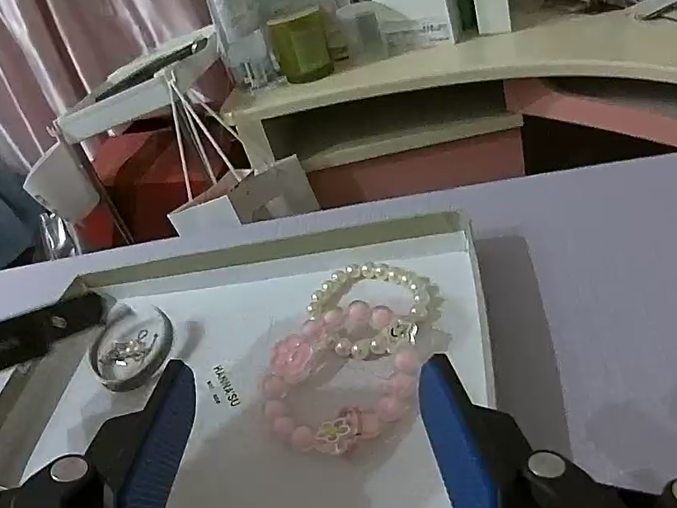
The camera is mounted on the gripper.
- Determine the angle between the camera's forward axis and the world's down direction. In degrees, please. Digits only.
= 55
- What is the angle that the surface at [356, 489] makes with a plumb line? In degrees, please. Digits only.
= 88
